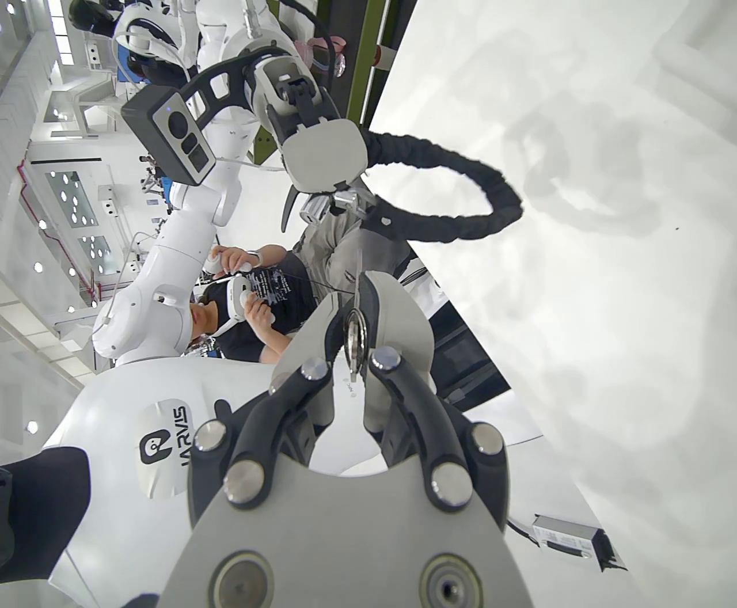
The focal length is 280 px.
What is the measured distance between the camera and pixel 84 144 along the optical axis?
444.7 cm

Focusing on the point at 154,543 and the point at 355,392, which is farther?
the point at 355,392

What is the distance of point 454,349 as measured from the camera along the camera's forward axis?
3.042ft

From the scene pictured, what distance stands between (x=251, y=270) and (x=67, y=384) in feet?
19.541

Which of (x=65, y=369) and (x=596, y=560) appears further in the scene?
(x=65, y=369)

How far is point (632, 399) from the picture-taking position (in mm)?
314

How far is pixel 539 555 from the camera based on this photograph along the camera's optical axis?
1.156 meters

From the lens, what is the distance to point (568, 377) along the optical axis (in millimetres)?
378

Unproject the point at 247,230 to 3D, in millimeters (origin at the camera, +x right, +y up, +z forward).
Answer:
(-1704, 1011, 4096)

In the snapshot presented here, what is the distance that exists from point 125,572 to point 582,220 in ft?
1.997

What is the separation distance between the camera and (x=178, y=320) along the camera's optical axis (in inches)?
17.69

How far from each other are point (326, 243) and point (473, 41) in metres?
0.739

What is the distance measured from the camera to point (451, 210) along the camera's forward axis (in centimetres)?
49.4

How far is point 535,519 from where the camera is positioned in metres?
1.137

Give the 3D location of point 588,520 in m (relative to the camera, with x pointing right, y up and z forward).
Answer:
(0.877, -0.852, 0.942)

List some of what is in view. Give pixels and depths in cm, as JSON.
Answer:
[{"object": "key", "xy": [353, 339], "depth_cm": 10.8}]

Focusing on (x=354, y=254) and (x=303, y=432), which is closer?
(x=303, y=432)

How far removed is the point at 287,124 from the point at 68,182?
282.95 inches
